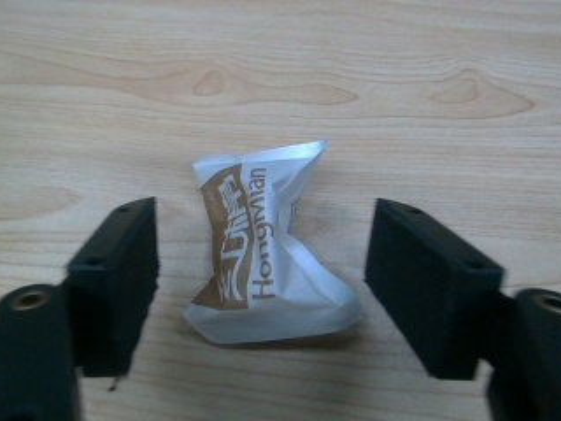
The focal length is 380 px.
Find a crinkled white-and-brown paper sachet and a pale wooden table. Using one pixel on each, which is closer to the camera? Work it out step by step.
Crinkled white-and-brown paper sachet: at (263, 251), depth ≈ 10.0 cm
Pale wooden table: at (397, 79), depth ≈ 15.3 cm
Depths: 10.0 < 15.3
Closer: crinkled white-and-brown paper sachet
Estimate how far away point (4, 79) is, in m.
0.159
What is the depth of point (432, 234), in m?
0.076
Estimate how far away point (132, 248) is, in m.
0.079
